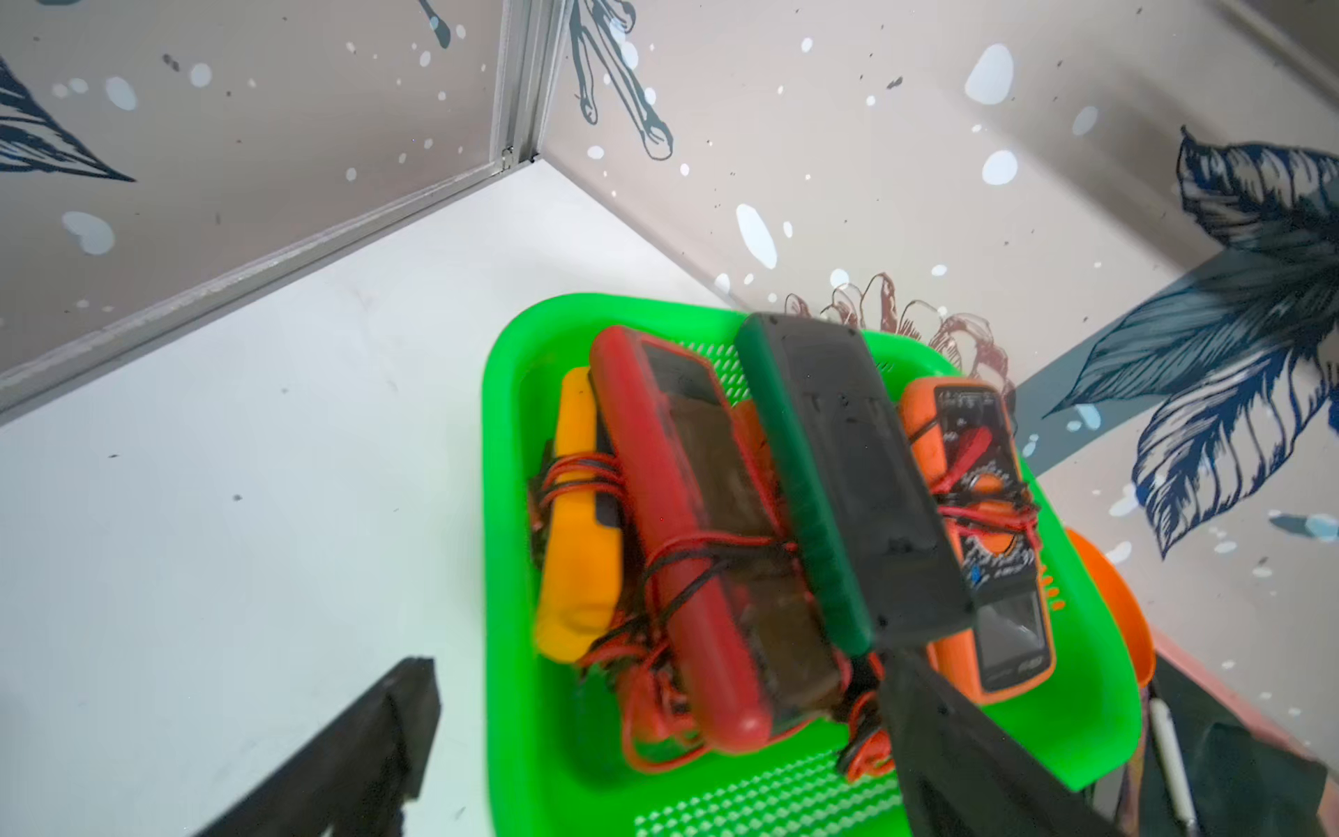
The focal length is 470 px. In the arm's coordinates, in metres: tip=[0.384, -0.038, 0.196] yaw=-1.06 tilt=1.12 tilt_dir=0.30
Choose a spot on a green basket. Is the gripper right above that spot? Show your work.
Green basket: at (764, 794)
Spot straight below the gripper: (516, 725)
Offset right in the picture ≈ 0.116 m
Offset up in the picture ≈ -0.027 m
Picture right, in the arm's axes = (cos(yaw), sin(yaw)) = (cos(-1.06), sin(-1.06)) = (0.489, -0.872)
Picture up, in the arm's axes = (-sin(yaw), cos(yaw)) = (0.872, 0.489)
Move = offset right × picture right + offset up × picture up = 0.116 × (0.489, -0.872) + (-0.027) × (0.872, 0.489) = (0.033, -0.114) m
New position = tip + move = (0.384, -0.038) + (0.033, -0.114) = (0.417, -0.152) m
Length of the move = √(0.033² + (-0.114)²) = 0.119 m
Lined up (within 0.02 m)? 0.119 ≥ 0.02, so no
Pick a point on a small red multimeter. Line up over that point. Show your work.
Small red multimeter: at (727, 597)
Spot straight below the gripper: (516, 725)
Offset right in the picture ≈ 0.055 m
Offset up in the picture ≈ 0.035 m
Picture right, in the arm's axes = (cos(yaw), sin(yaw)) = (cos(-1.06), sin(-1.06)) = (0.489, -0.872)
Picture up, in the arm's axes = (-sin(yaw), cos(yaw)) = (0.872, 0.489)
Move = offset right × picture right + offset up × picture up = 0.055 × (0.489, -0.872) + 0.035 × (0.872, 0.489) = (0.057, -0.031) m
New position = tip + move = (0.384, -0.038) + (0.057, -0.031) = (0.441, -0.069) m
Length of the move = √(0.057² + (-0.031)²) = 0.065 m
Lined up already (within 0.02 m)? 0.065 ≥ 0.02, so no
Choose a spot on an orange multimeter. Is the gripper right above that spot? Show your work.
Orange multimeter: at (997, 658)
Spot straight below the gripper: (516, 725)
Offset right in the picture ≈ 0.244 m
Offset up in the picture ≈ 0.029 m
Picture right, in the arm's axes = (cos(yaw), sin(yaw)) = (cos(-1.06), sin(-1.06)) = (0.489, -0.872)
Picture up, in the arm's axes = (-sin(yaw), cos(yaw)) = (0.872, 0.489)
Move = offset right × picture right + offset up × picture up = 0.244 × (0.489, -0.872) + 0.029 × (0.872, 0.489) = (0.145, -0.199) m
New position = tip + move = (0.384, -0.038) + (0.145, -0.199) = (0.529, -0.237) m
Length of the move = √(0.145² + (-0.199)²) = 0.246 m
Lined up (within 0.02 m)? 0.246 ≥ 0.02, so no
